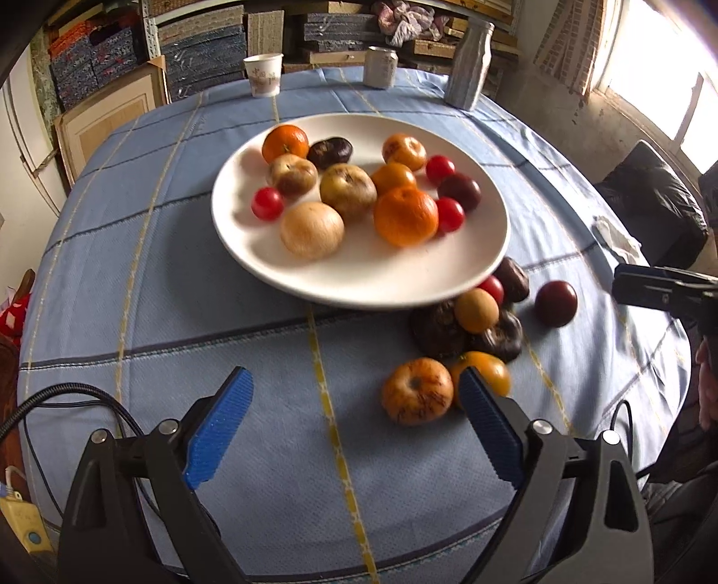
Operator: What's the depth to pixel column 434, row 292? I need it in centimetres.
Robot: 17.5
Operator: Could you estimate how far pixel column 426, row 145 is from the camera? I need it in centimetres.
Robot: 27.7
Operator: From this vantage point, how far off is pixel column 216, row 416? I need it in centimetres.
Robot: 7.7
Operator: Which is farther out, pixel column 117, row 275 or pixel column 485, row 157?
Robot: pixel column 485, row 157
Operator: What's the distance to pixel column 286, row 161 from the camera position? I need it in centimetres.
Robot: 21.2
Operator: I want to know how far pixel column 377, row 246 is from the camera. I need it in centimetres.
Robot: 21.1
